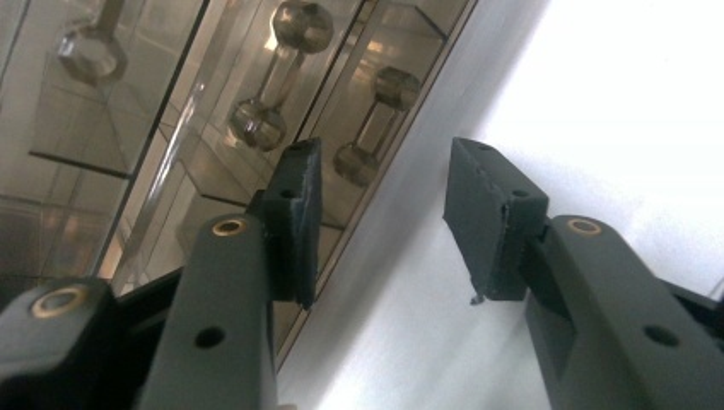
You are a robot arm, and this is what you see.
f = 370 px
<question>What's the camera's distance to pixel 485,154?</question>
<answer>It's about 8.6 cm away.</answer>
<question>Report the depth difference of pixel 545,161 with respect to pixel 152,46.</question>
<answer>Roughly 2.1 cm.</answer>
<question>If I'm looking through this camera, how far away is pixel 449,272?</question>
<answer>10.5 cm from the camera.</answer>
<question>how far away is pixel 369,118 from the camera in this shot</question>
<answer>10.8 cm, roughly.</answer>
<question>Which is nearer to the camera, would you say: pixel 263,154 or pixel 135,52?</question>
<answer>Should be pixel 135,52.</answer>
